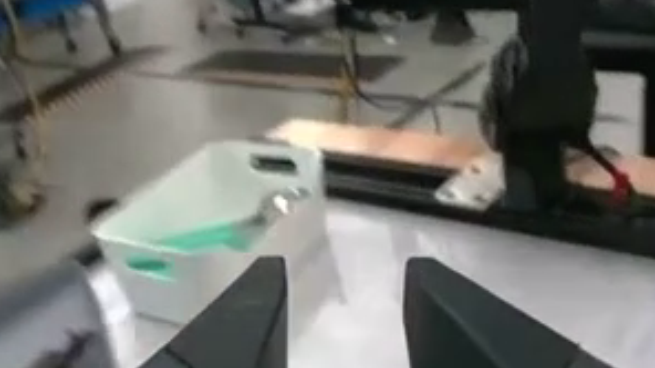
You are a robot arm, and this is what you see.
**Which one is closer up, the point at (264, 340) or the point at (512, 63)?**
The point at (264, 340).

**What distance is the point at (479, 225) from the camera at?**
26.4 inches.

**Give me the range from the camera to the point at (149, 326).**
Roughly 23.8 inches.

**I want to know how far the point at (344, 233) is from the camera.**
About 27.4 inches from the camera.

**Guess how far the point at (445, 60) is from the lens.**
About 153.7 inches.

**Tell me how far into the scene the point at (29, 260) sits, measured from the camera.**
Approximately 102.6 inches.

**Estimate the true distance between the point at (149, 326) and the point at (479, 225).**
Roughly 12.2 inches.

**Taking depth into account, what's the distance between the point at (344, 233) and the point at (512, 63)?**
9.1 inches

